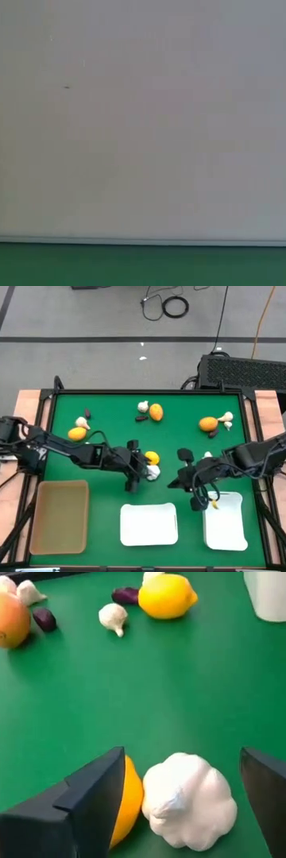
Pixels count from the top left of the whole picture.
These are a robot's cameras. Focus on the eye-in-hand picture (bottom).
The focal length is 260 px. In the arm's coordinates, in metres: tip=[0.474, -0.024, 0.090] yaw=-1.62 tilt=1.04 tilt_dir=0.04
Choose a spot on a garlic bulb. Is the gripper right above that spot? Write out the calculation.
Garlic bulb: pixel (189, 799)
Going straight down, the gripper lands at: (192, 800)
Offset right in the image ≈ -0.001 m
Offset up in the image ≈ 0.001 m
Image right, in the arm's axes = (cos(yaw), sin(yaw)) = (cos(-1.62), sin(-1.62)) = (-0.049, -0.999)
Image up, in the arm's axes = (-sin(yaw), cos(yaw)) = (0.999, -0.049)
Move = offset right × image right + offset up × image up = -0.001 × (-0.049, -0.999) + 0.001 × (0.999, -0.049) = (0.001, 0.001) m
Goal = tip + move = (0.474, -0.024) + (0.001, 0.001) = (0.475, -0.023) m
Distance to move = √(0.001² + 0.001²) = 0.001 m
Lined up (within 0.02 m)? 0.001 < 0.02, so yes
